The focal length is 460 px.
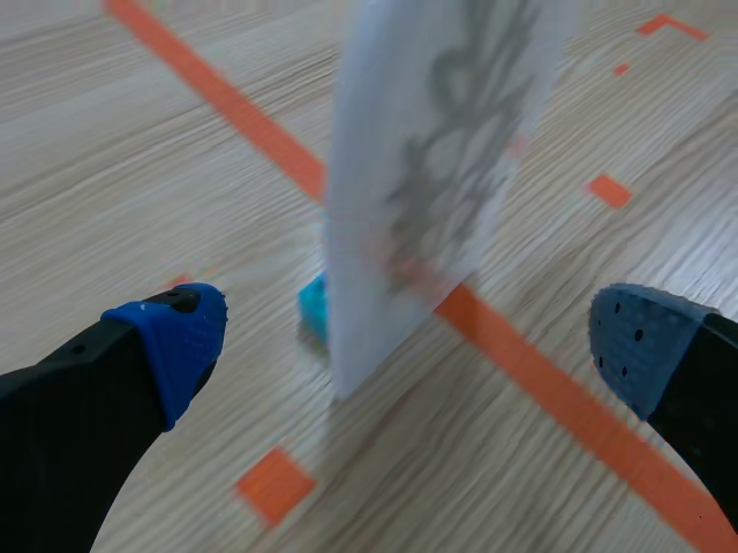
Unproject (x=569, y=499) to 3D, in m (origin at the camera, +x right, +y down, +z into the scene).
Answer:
(0.066, 0.073, 0.152)

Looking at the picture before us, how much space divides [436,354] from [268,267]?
0.079m

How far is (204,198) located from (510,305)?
0.147 meters

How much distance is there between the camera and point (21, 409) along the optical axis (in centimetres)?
6.1

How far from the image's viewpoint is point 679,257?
0.213 m

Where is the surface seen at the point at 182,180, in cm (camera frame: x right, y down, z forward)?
(-9.2, -5.1, 21.7)

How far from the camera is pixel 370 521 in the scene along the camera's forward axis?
0.475 feet

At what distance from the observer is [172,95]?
9.90 inches

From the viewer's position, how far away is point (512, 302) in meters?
0.193

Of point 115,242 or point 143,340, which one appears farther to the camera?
point 115,242

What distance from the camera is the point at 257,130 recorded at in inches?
9.44

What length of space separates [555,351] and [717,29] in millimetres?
321

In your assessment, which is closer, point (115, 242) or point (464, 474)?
point (464, 474)

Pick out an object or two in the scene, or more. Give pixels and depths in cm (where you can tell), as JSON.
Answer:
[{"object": "small blue stand", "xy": [313, 308], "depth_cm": 17.6}, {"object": "card", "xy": [444, 173]}]

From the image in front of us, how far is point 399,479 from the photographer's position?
0.152 m

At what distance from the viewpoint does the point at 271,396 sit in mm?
164

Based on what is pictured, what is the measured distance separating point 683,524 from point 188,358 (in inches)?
6.53

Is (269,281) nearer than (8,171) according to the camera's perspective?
Yes
